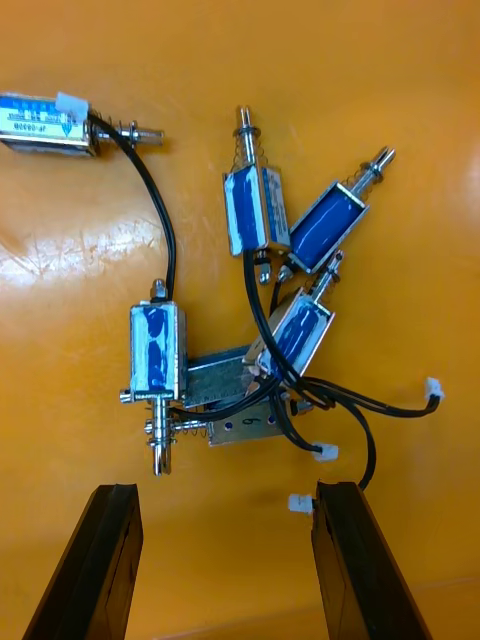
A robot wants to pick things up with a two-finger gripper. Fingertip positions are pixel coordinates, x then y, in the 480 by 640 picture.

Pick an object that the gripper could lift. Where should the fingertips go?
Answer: [[114, 314], [356, 313]]

